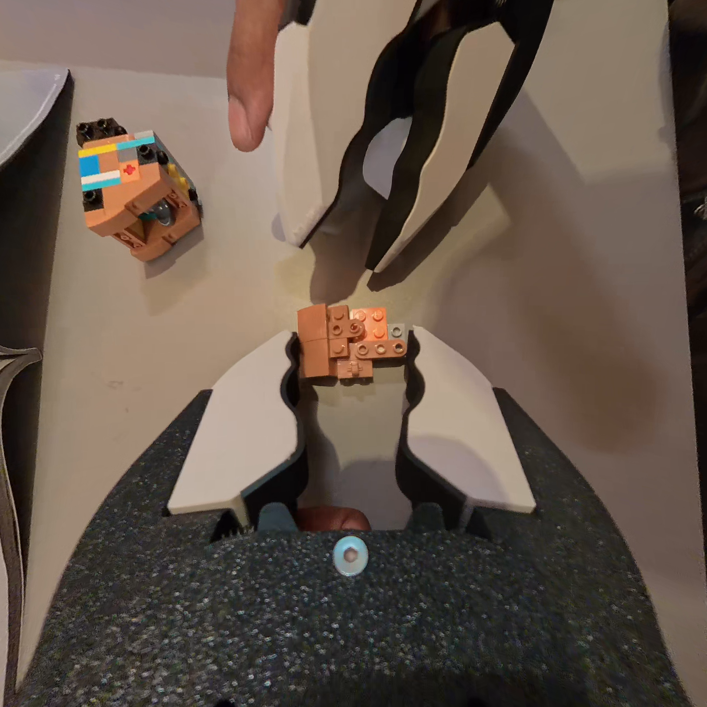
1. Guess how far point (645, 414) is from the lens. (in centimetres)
14.0 cm.
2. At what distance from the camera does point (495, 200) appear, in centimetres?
15.7 cm.
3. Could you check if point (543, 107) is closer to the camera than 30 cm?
Yes.
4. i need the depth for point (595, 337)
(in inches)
5.7 in.
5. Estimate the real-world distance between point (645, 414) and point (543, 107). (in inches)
6.7 in.
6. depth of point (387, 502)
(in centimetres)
13.5 cm.
